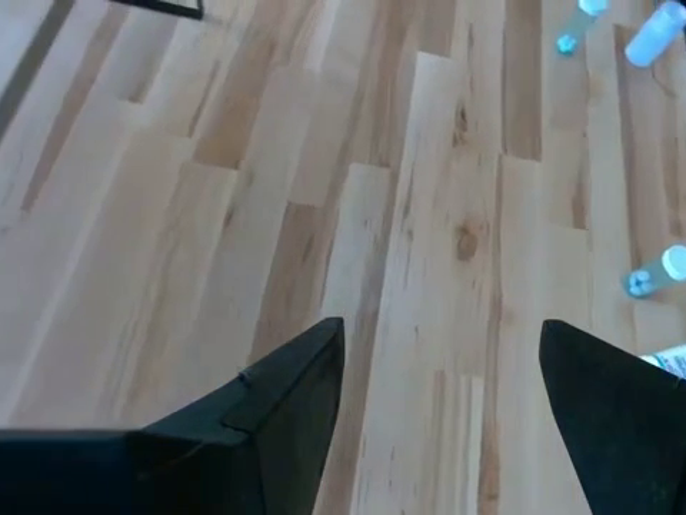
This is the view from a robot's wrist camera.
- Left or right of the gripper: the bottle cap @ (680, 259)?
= right
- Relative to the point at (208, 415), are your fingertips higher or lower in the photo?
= higher
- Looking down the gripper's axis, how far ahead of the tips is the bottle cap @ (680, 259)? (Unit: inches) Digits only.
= 9
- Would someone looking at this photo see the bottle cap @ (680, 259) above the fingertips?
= yes
